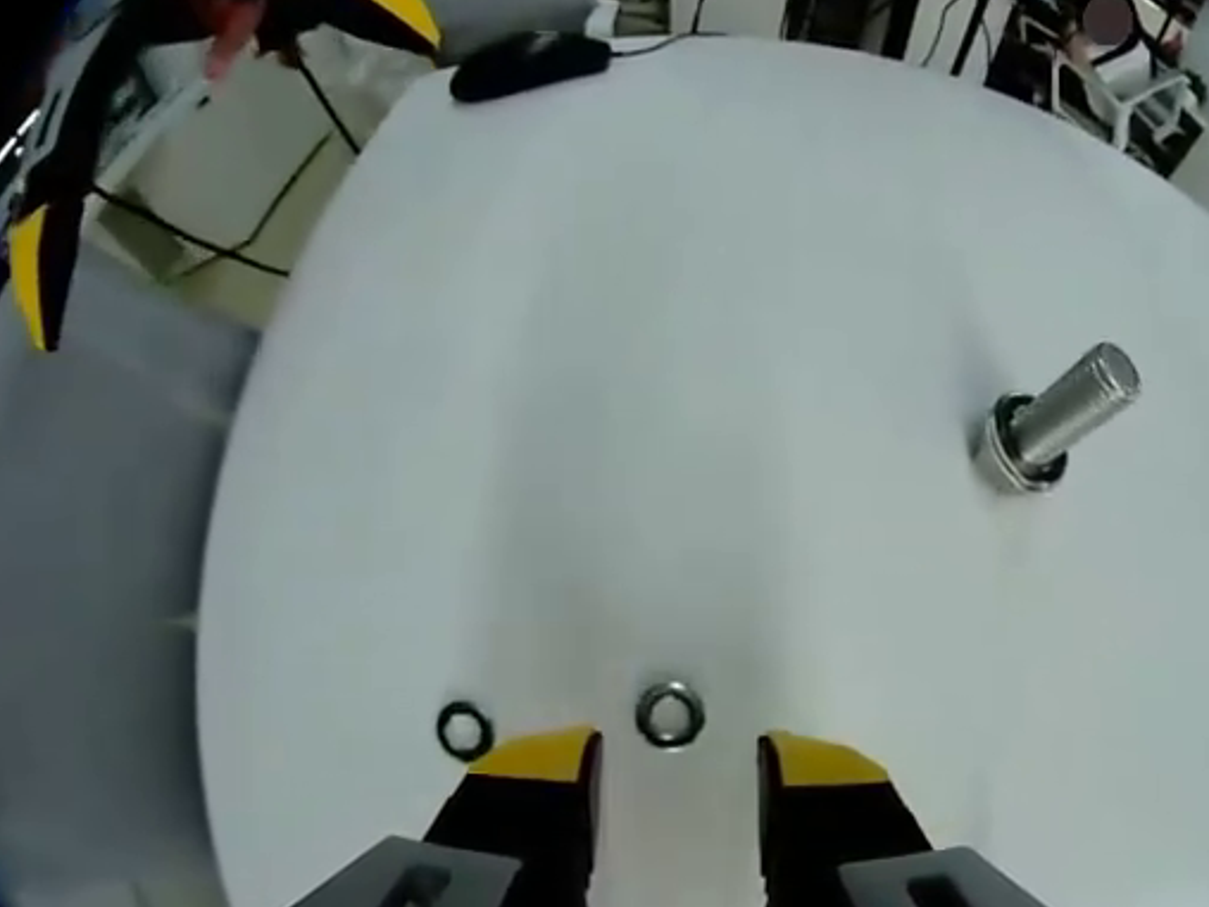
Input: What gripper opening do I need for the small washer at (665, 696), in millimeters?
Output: About 19 millimeters
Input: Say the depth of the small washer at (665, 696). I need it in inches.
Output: About 5.3 inches
